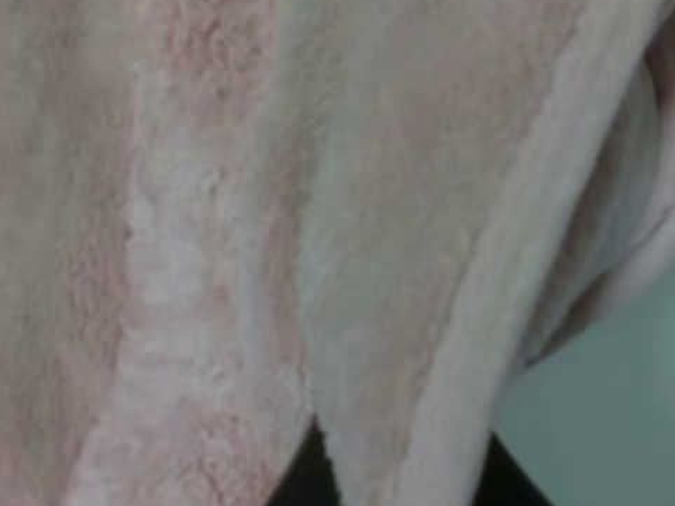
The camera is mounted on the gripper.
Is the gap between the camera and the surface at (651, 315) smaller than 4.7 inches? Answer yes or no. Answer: No
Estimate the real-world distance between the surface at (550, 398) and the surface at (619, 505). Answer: 1.4 inches
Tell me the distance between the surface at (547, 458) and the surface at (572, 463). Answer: 0.3 inches
